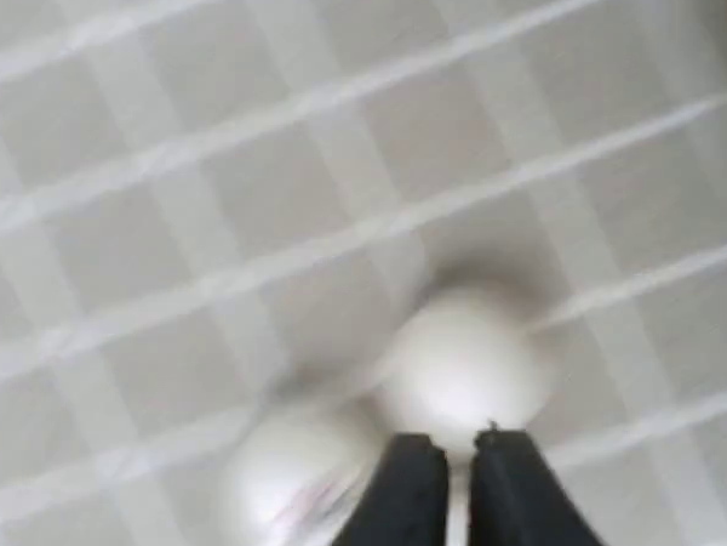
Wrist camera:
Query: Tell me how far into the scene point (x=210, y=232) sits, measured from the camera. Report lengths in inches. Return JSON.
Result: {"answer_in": 11.4}
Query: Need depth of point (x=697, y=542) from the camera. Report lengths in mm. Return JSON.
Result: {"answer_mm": 286}
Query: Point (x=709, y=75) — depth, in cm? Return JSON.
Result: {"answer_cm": 27.4}
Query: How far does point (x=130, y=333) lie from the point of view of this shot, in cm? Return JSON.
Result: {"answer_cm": 29.4}
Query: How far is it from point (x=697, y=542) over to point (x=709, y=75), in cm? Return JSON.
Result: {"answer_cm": 12.2}
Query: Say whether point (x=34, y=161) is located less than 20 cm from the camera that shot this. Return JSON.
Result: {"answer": false}
